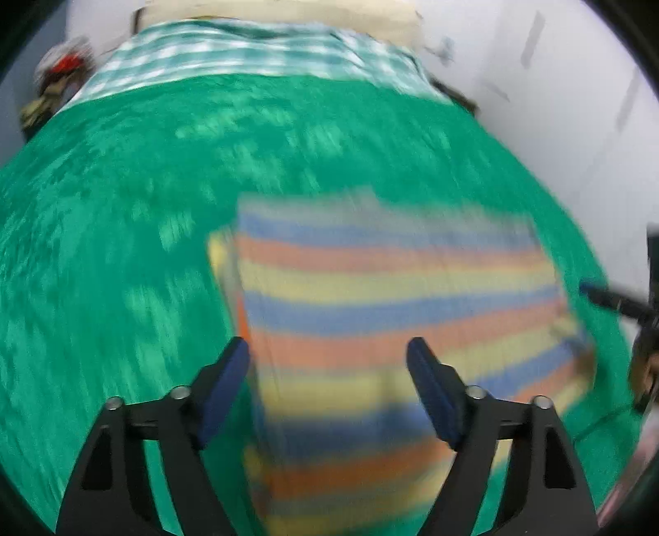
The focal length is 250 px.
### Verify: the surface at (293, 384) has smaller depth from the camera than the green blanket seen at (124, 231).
yep

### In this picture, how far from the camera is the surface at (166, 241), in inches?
7 inches

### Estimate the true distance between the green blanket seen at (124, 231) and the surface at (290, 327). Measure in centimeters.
17 centimeters

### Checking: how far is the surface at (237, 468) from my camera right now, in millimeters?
99 millimeters

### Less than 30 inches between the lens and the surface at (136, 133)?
yep

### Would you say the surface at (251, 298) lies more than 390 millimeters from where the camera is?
nope

